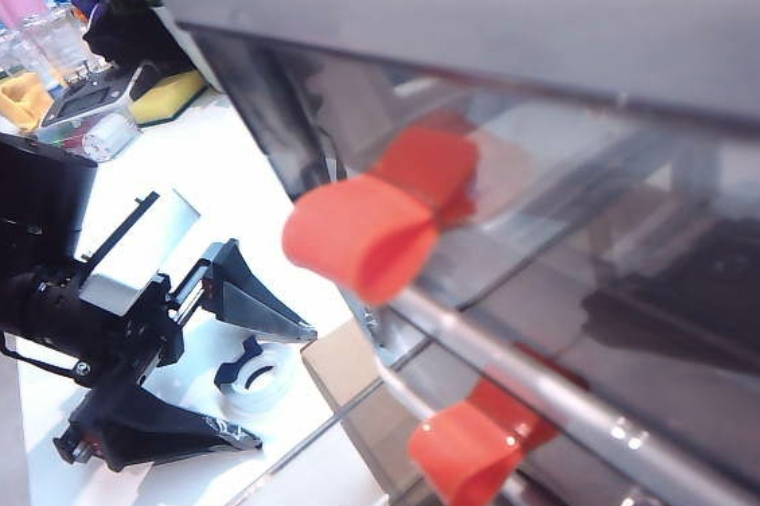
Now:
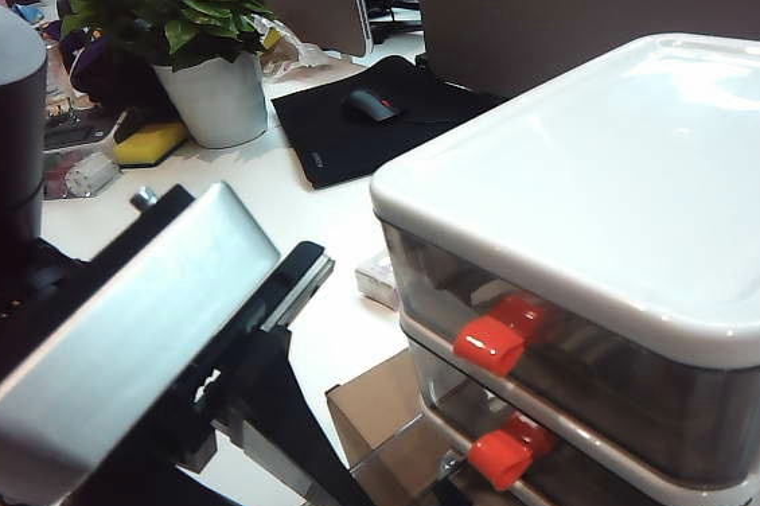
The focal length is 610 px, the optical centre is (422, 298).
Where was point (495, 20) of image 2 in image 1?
out of view
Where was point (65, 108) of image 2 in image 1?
[83, 73]
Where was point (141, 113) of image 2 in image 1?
[156, 67]
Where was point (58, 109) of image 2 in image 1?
[77, 76]
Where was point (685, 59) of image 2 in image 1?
out of view
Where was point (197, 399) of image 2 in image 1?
out of view
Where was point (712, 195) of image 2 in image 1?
out of view
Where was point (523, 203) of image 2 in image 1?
out of view
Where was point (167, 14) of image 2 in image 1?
out of view
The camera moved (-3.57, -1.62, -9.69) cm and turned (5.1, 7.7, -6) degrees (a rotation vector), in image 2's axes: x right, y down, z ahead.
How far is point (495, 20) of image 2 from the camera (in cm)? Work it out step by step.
In image 1: out of view, so can't triangulate
Estimated depth: about 83.7 cm
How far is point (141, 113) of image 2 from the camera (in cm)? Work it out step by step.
In image 1: (156, 67)
Lens distortion: small
Corrected for the turn = (156, 67) rotated by (-5.1, -7.7, 6) degrees = (87, 82)
Disparity in x = 87 - 141 = -54 px
Pixels from centre = 87 - 422 = -335 px
Depth = (focal length * move right - pixels from centre * move ahead) / disparity = (610 * (-3.57) - (-335) * (-9.69)) / (-54) = (-2177.7 - 3246.15) / (-54) = -5423.85 / (-54) = 100.4 cm
